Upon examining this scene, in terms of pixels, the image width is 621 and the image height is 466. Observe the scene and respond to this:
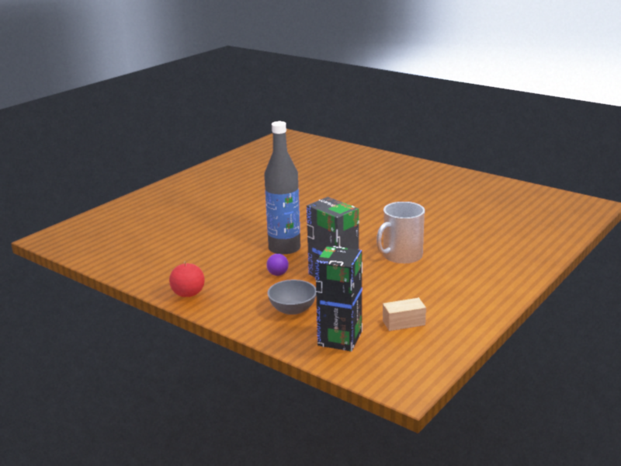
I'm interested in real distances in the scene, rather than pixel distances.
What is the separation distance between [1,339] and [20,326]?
9.7 centimetres

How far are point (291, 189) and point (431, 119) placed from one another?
149.92 inches

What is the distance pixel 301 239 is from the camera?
1882mm

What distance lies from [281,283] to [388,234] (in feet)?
0.938

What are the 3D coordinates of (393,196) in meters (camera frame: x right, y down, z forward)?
(0.223, -0.098, 2.104)

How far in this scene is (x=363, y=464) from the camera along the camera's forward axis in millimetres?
2376

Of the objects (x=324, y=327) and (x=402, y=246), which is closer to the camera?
(x=324, y=327)

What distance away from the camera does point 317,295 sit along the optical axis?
1.427 metres

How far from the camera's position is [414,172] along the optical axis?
225.1cm

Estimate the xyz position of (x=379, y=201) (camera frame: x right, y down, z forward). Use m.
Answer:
(0.183, -0.083, 2.074)

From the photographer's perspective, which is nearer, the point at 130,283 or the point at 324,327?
the point at 324,327

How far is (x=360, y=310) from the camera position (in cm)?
148.0

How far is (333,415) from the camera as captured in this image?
2.586m

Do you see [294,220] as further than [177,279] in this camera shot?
Yes

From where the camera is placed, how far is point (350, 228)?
1632 millimetres

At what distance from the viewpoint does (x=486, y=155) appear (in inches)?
186.18

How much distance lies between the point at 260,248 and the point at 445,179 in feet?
2.079
